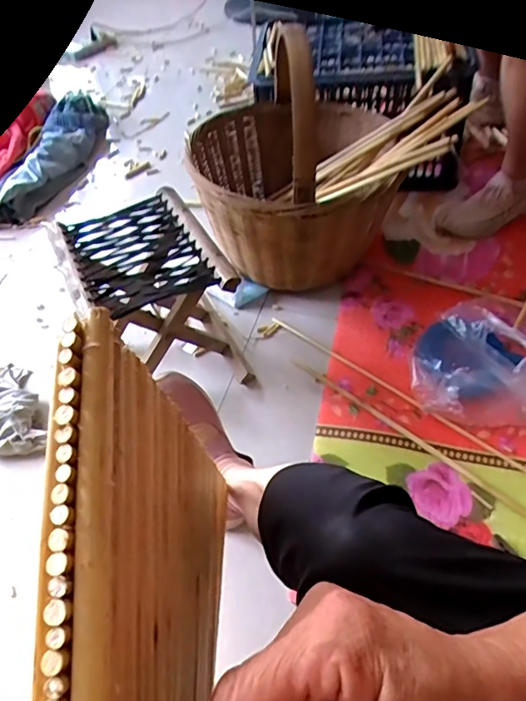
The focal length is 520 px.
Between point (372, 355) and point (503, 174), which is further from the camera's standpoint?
point (503, 174)

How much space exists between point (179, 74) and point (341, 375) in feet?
3.583

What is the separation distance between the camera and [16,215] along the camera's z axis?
120.6cm

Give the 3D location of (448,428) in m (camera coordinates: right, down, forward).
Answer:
(0.304, 0.128, 0.846)

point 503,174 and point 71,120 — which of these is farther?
point 71,120

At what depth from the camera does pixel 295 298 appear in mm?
1048

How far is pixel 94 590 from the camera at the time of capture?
17.6cm

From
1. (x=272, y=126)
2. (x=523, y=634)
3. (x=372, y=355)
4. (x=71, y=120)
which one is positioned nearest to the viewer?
(x=523, y=634)

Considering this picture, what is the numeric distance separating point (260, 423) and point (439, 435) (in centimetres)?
29.5

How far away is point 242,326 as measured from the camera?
1000 mm

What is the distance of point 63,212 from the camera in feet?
4.107

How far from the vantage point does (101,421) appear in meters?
0.199

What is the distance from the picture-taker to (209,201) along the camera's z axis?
2.938 feet

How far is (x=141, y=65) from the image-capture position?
4.996 ft

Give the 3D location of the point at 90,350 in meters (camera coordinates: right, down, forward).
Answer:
(-0.069, 0.000, 0.205)

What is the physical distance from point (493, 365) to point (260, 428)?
1.309ft

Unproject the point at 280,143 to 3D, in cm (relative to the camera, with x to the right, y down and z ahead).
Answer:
(3.5, -41.9, 104.3)

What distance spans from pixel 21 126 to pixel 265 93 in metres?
0.684

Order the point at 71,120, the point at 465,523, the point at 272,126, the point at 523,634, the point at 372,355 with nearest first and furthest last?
1. the point at 523,634
2. the point at 465,523
3. the point at 372,355
4. the point at 272,126
5. the point at 71,120

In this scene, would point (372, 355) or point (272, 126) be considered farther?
point (272, 126)

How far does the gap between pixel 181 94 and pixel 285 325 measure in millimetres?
863

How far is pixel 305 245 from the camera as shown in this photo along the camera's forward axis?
88.8 cm

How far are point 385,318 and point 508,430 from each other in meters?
0.299
